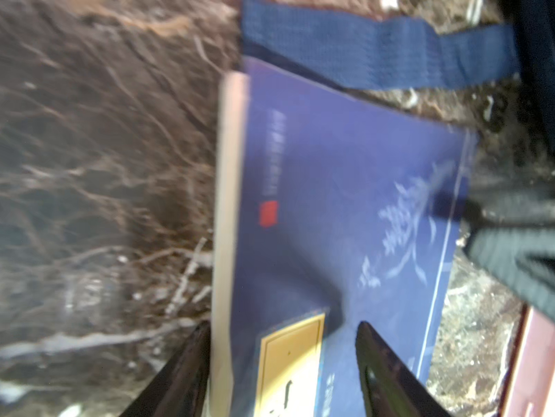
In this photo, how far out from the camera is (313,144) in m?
0.094

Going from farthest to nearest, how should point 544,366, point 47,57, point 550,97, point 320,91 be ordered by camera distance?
point 544,366, point 550,97, point 320,91, point 47,57

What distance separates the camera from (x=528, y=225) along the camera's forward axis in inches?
3.38

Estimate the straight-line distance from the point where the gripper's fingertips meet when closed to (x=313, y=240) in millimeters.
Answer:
39

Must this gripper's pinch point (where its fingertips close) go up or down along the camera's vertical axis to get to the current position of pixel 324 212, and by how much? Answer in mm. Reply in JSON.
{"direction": "up", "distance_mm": 47}

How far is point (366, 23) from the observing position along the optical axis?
9.4 centimetres

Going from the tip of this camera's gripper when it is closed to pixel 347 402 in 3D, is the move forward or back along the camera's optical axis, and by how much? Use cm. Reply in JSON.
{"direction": "forward", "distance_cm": 2.9}

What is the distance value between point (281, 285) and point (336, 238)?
0.031 meters

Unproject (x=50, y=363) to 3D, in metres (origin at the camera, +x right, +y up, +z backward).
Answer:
(-0.077, -0.049, -0.082)

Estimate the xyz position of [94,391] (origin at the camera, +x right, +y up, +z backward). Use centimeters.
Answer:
(-6.7, -6.2, -8.9)

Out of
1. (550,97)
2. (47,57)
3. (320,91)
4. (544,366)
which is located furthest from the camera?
(544,366)

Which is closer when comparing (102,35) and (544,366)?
(102,35)

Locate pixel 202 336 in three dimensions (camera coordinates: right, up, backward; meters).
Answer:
(-0.027, -0.043, -0.087)

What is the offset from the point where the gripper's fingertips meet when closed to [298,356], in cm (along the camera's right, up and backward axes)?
(0.8, -1.4, -1.1)

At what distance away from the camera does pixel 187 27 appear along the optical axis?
0.248 ft

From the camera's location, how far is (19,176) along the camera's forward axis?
0.228ft

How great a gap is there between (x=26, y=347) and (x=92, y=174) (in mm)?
57

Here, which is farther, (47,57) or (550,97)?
(550,97)

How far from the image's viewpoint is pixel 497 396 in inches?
7.93

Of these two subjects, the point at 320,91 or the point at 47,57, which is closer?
the point at 47,57

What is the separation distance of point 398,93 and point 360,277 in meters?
0.084

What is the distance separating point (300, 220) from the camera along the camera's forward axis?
0.097 metres

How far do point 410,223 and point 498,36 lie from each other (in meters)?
0.102

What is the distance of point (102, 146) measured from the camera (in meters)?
0.075

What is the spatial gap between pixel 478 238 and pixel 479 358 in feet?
0.502

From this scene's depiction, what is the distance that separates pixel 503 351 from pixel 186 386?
0.255 m

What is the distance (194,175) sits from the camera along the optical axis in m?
0.085
